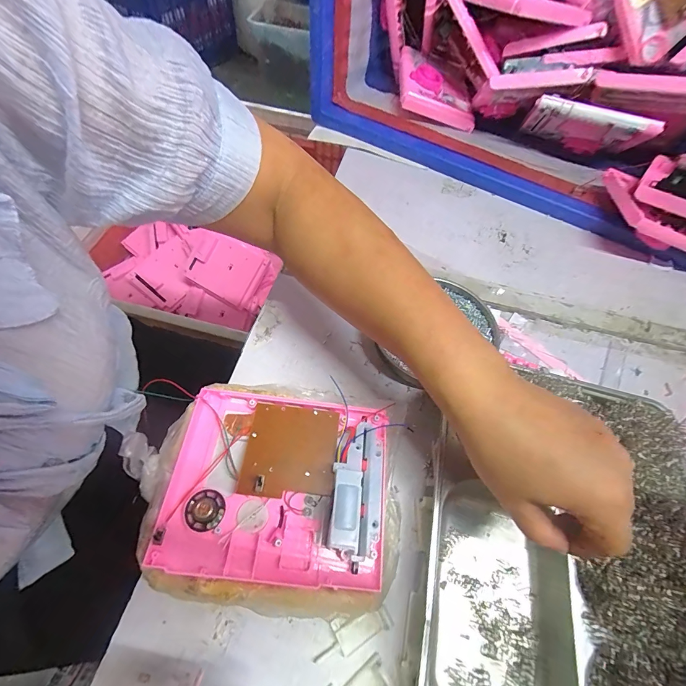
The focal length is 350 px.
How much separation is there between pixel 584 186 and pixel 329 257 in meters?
0.504

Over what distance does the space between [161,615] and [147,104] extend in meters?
0.336

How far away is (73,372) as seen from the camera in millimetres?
237

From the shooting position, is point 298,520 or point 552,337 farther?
point 552,337

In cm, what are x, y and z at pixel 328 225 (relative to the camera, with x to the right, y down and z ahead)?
(-1.0, -8.3, 24.7)

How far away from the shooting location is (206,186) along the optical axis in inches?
9.02

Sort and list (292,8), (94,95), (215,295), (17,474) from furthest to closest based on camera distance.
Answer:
(292,8), (215,295), (17,474), (94,95)

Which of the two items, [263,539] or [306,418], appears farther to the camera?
[306,418]

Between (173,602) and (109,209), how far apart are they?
0.280 metres

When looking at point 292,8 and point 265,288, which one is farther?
point 292,8

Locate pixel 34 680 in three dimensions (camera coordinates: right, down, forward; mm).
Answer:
(-523, 572, 592)

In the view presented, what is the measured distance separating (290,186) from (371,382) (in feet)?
0.674

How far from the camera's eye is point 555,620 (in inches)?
10.45

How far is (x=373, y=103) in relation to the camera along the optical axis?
0.618 meters

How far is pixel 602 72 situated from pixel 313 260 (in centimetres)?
55.1

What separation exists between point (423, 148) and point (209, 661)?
659 mm

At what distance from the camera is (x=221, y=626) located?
256mm

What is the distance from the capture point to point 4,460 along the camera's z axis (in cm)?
20.2

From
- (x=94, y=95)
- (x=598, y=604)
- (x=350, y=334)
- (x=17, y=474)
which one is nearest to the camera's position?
(x=94, y=95)

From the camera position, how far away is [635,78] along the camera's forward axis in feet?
1.474

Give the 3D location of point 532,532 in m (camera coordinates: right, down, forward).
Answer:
(0.117, 0.117, 0.214)

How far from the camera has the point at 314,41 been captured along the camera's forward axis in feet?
1.721

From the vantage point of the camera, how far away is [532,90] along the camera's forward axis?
500mm
